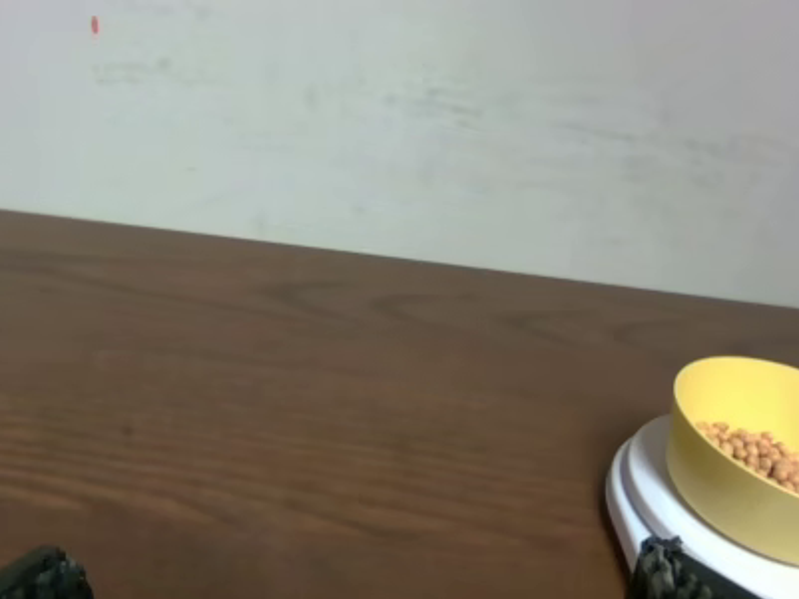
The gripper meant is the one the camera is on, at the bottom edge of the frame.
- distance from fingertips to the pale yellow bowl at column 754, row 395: 33.6 centimetres
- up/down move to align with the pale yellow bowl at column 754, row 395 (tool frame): 10.0 centimetres down
